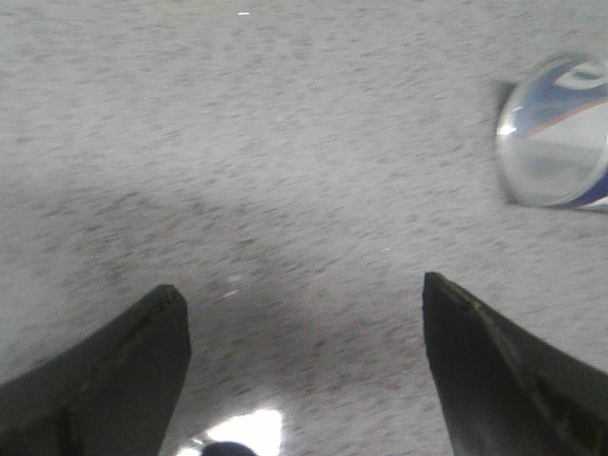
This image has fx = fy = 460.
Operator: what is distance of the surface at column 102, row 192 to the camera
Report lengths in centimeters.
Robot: roughly 20.5 cm
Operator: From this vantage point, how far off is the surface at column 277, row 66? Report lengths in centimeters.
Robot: roughly 24.6 cm
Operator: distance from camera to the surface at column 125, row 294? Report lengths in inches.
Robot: roughly 7.8 in
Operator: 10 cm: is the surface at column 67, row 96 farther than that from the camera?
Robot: yep
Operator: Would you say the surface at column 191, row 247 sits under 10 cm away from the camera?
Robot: nope
